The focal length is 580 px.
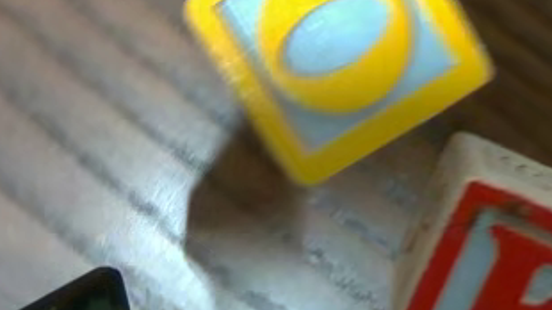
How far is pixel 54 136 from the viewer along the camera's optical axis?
12.0 cm

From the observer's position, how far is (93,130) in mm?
118

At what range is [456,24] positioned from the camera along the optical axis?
6.8 centimetres

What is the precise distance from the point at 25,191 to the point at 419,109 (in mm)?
85

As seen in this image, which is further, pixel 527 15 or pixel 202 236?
pixel 202 236

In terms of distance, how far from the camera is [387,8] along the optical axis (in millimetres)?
70

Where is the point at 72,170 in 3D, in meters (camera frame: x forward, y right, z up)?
(0.121, -0.038, -0.002)

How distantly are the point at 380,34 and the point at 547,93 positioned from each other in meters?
0.042

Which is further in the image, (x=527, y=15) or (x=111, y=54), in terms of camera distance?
(x=111, y=54)

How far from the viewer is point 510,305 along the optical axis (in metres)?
0.074

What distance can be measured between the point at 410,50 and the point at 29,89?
0.079 meters

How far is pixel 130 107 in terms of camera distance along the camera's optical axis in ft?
0.377

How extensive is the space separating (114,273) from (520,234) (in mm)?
66

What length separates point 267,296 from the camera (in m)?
0.118

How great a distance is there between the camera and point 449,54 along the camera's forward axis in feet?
0.227

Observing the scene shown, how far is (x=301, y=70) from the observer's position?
0.245ft

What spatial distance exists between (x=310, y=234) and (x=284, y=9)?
0.052 metres

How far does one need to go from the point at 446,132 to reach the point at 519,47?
20mm

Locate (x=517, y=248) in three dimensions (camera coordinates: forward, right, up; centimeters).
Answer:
(7.2, 3.1, -1.2)

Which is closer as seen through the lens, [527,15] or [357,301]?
[527,15]

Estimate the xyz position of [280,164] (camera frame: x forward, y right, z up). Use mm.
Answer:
(110, 1, -2)
